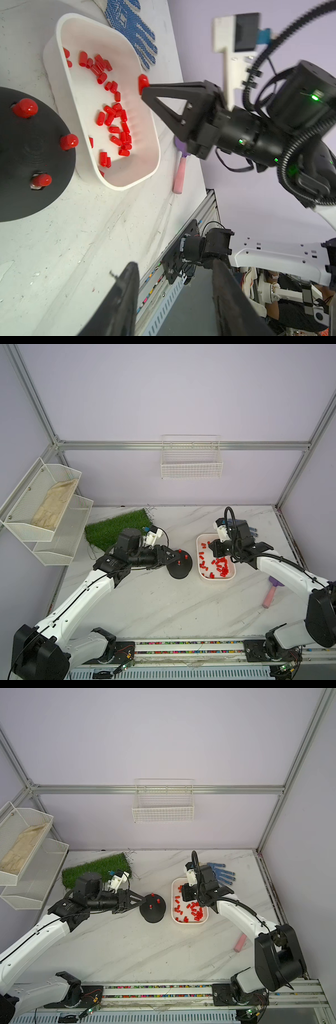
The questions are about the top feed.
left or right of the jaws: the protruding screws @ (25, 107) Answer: left
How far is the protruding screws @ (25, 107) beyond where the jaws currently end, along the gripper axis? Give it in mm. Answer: 90
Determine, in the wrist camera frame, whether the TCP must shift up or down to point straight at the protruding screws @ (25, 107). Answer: up
